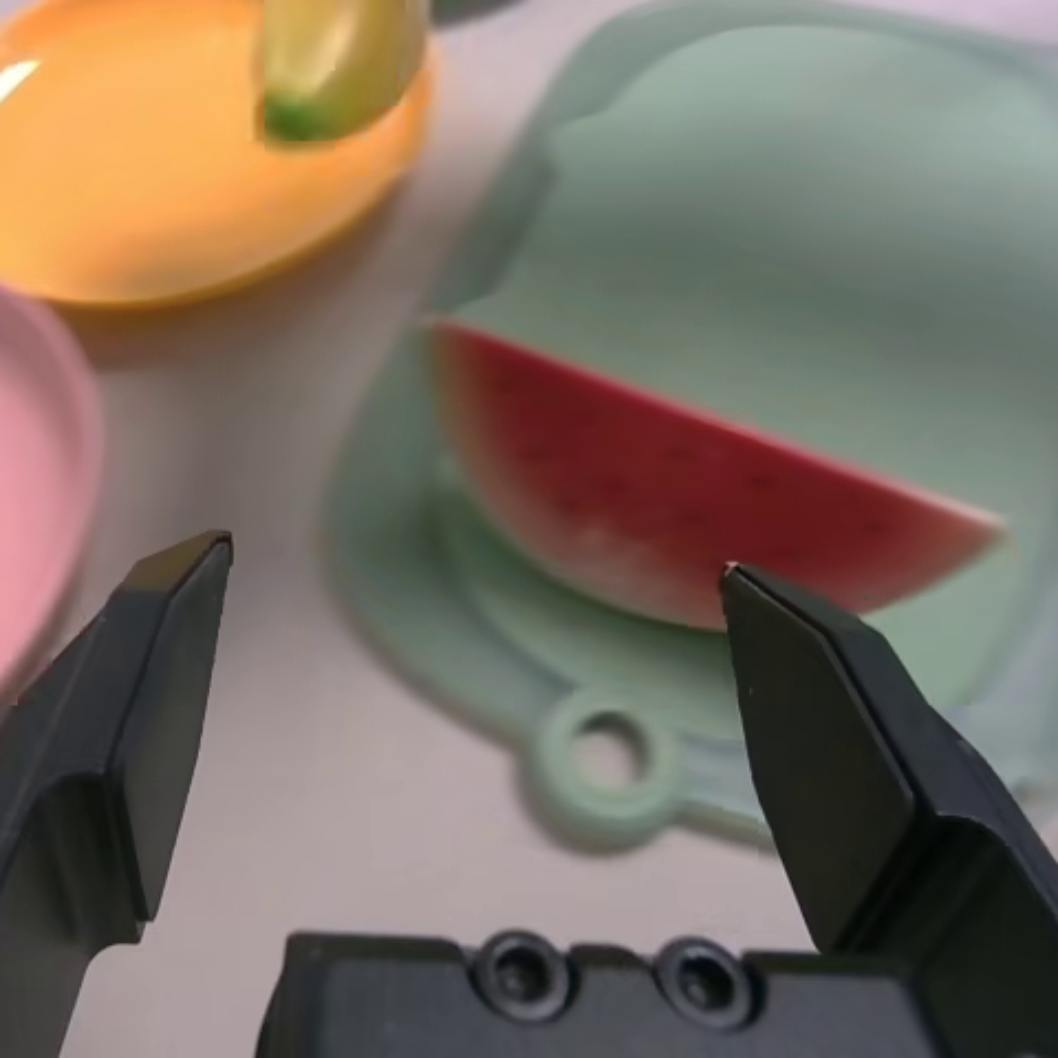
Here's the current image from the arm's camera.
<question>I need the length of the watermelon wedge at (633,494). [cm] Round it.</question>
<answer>Approximately 11 centimeters.</answer>
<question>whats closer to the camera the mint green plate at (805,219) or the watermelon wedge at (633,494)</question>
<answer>The watermelon wedge.</answer>
